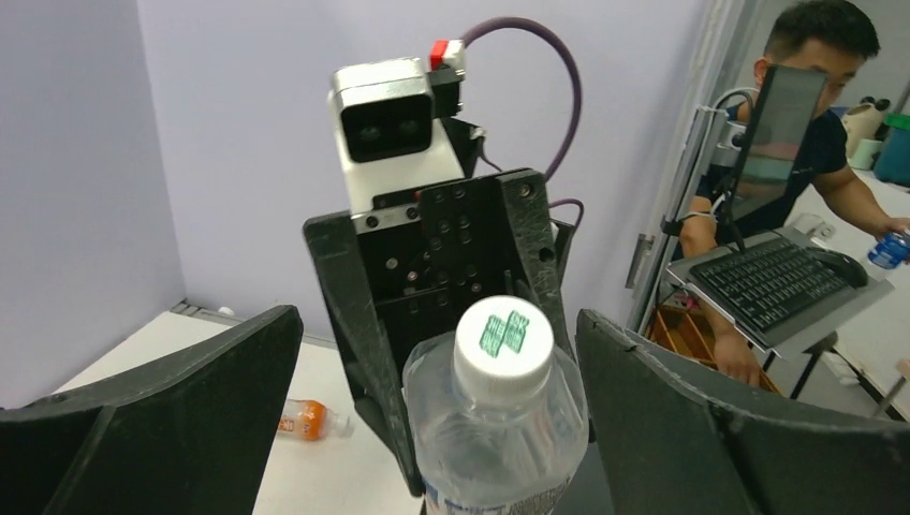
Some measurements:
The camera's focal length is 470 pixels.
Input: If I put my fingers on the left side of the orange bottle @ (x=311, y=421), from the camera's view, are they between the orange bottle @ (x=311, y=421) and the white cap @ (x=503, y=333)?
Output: No
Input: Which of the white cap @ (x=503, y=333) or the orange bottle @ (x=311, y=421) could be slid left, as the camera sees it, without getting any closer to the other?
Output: The orange bottle
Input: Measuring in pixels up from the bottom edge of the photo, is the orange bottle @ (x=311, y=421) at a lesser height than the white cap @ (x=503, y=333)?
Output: Yes
